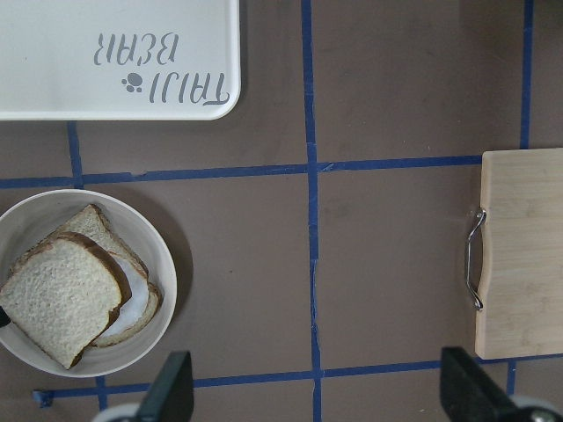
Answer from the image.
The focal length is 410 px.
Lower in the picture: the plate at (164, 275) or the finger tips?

the finger tips

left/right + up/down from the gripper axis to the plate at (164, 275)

5.5 inches to the left, 1.6 inches down

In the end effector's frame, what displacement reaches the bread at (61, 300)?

9.6 inches to the left, 2.5 inches down, 10.1 inches forward

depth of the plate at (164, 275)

17.2 inches

